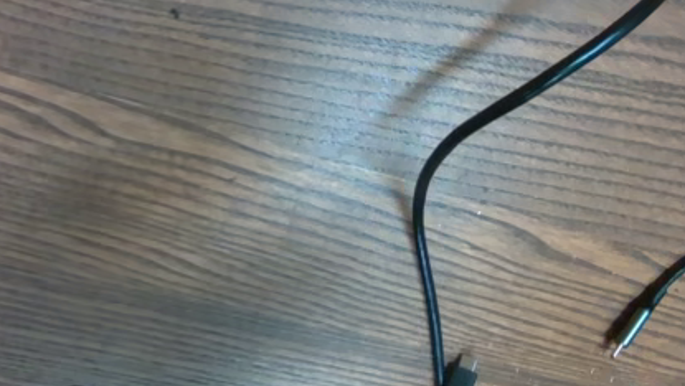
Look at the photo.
distance from the surface at (269,273) to the surface at (131,363) is roughly 7 centimeters
The camera is separated from the surface at (631,60) by 25 centimeters.
Along the camera's viewing axis, the surface at (131,363) is 23 centimeters out.
The surface at (608,292) is at a depth of 26 centimeters.
From the look of it, the surface at (562,317) is 25 centimeters from the camera.
The range from the camera to the surface at (269,273) is 23 centimeters.
